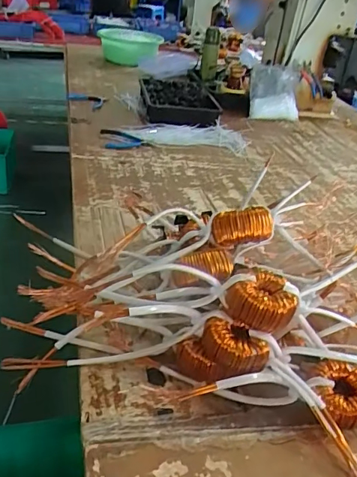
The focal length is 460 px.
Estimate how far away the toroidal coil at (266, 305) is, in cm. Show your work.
Edges: (225, 301), (298, 301)
Physical span ≈ 8.6 cm
Span in pixels = 298 - 225 = 73 px
Depth = focal length * physical span / span in pixels = 460 * 8.6 / 73 = 54.2 cm
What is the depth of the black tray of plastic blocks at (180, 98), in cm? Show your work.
Edges: (141, 102), (216, 100)
Physical span ≈ 26.3 cm
Span in pixels = sqrt((216 - 141)^2 + (102 - 100)^2) = 75 px
Depth = focal length * physical span / span in pixels = 460 * 26.3 / 75 = 161.3 cm
